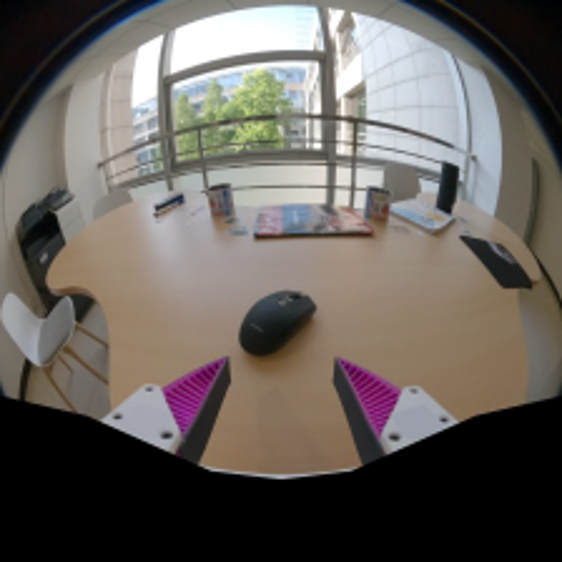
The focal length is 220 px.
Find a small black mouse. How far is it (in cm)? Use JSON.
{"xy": [274, 319], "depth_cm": 24.4}
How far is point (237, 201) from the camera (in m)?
1.887
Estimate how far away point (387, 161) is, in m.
1.584
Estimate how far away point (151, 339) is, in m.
0.260
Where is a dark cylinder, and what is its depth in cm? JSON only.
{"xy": [450, 171], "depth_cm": 55.7}
